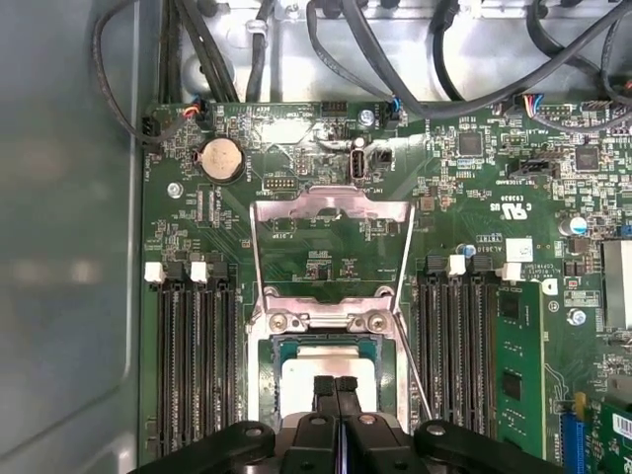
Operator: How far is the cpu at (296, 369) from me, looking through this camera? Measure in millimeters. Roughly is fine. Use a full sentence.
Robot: The cpu at (296, 369) has a depth from the camera of 178 millimeters.
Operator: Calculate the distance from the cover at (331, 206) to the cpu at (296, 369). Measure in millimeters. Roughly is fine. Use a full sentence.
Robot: The actual distance between the cover at (331, 206) and the cpu at (296, 369) is close to 76 millimeters.
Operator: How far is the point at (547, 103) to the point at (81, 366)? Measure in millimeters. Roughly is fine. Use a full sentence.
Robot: The segment joining the point at (547, 103) and the point at (81, 366) has a length of 242 millimeters.
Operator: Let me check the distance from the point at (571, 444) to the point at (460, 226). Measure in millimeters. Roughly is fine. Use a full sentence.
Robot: The distance from the point at (571, 444) to the point at (460, 226) is 113 millimeters.
